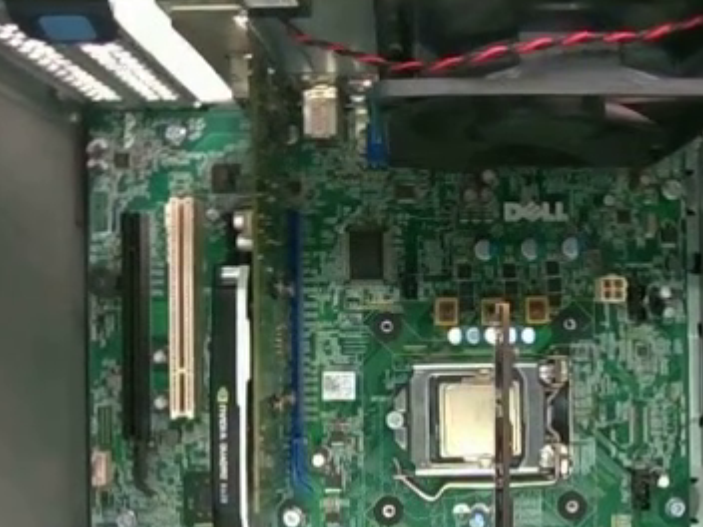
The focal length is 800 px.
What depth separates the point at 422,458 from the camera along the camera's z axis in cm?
31.4

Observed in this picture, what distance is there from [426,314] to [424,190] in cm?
5.1

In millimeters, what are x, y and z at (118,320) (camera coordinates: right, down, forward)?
(-92, 23, 332)

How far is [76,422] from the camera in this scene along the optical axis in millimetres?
324

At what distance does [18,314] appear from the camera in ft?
0.938

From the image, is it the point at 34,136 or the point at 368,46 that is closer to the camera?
the point at 368,46

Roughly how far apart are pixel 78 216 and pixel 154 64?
85 millimetres

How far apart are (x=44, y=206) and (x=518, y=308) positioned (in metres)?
0.184

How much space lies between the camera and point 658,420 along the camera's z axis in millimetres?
312

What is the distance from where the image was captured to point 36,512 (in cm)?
29.1

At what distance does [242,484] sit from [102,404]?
3.99 inches

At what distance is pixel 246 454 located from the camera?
0.254 metres

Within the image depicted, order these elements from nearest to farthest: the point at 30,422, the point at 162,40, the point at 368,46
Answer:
1. the point at 368,46
2. the point at 162,40
3. the point at 30,422

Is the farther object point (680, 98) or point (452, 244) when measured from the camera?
point (452, 244)

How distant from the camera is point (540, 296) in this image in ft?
1.037

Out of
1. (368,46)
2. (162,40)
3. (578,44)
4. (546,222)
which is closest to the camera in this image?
(578,44)

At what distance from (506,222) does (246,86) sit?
0.120 m

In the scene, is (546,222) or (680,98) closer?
(680,98)

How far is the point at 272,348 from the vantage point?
274 mm

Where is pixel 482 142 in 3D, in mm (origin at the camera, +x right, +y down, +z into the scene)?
(42, -39, 253)

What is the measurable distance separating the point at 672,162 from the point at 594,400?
104mm

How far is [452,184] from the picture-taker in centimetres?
32.5

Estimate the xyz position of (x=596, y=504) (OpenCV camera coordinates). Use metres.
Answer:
(0.101, 0.099, 0.312)
